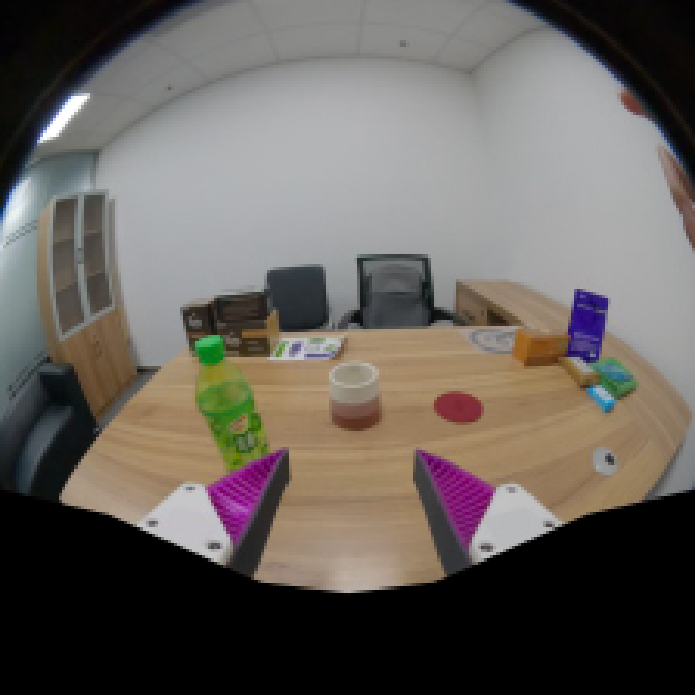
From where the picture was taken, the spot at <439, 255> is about 65 in away.
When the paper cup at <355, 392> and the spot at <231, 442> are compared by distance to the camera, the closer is the spot at <231, 442>.
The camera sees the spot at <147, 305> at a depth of 72 in.
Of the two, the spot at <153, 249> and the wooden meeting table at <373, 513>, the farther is the spot at <153, 249>.
